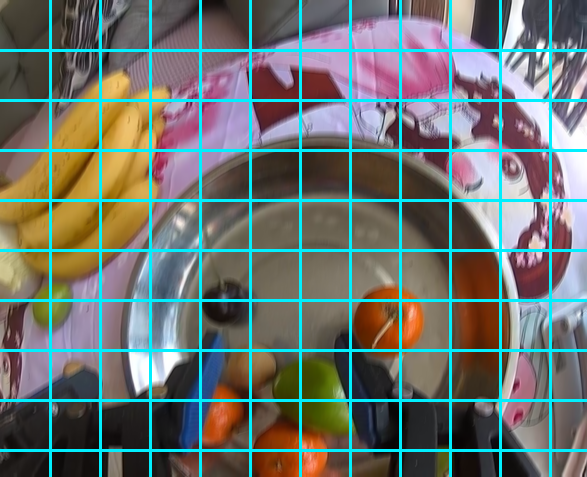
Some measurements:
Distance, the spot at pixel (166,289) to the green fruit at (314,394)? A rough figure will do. approximately 12 centimetres
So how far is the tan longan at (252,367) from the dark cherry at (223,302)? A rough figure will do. approximately 4 centimetres
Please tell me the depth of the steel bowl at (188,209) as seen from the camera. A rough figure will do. approximately 18 centimetres
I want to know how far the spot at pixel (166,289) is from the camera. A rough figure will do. approximately 18 centimetres
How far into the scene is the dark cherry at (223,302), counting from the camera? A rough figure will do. approximately 16 centimetres
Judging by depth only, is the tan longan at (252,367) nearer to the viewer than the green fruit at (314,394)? nope
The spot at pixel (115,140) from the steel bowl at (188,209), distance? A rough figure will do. approximately 10 centimetres
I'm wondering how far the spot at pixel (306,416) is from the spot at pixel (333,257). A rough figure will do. approximately 10 centimetres
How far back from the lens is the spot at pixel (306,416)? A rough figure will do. approximately 12 centimetres
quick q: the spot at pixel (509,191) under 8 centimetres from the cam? nope
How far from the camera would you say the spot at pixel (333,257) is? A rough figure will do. approximately 18 centimetres
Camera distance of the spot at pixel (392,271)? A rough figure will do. approximately 17 centimetres
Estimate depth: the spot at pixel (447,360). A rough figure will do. approximately 14 centimetres
